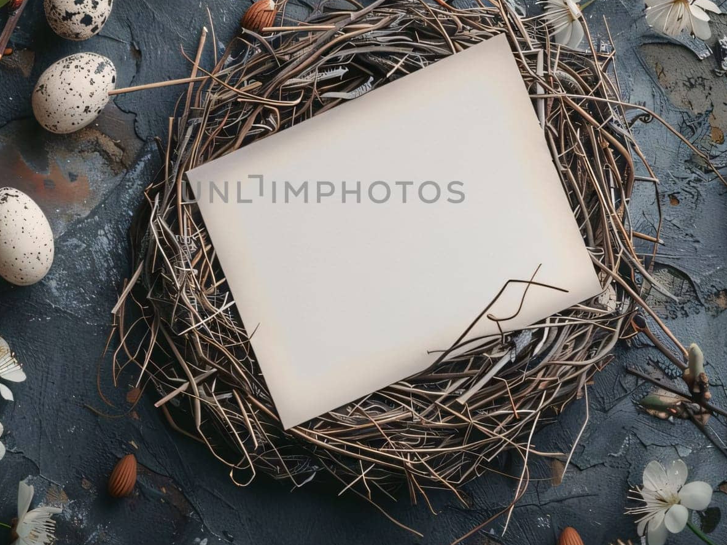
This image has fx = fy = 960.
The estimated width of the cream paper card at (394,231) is 0.12 m.
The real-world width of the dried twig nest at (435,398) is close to 0.18 m.
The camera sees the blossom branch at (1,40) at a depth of 0.33 m.
